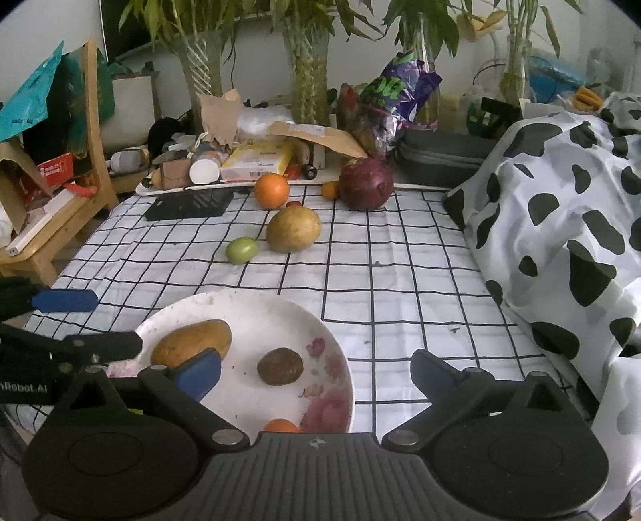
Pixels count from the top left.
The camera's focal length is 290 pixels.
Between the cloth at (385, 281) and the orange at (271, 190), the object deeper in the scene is the orange.
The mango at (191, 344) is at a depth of 21.3cm.
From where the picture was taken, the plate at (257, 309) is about 26.2cm away.
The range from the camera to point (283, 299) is 25.4cm.
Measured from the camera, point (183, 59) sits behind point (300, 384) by 24.4cm.
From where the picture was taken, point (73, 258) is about 37.8cm away.
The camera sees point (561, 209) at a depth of 26.6cm.
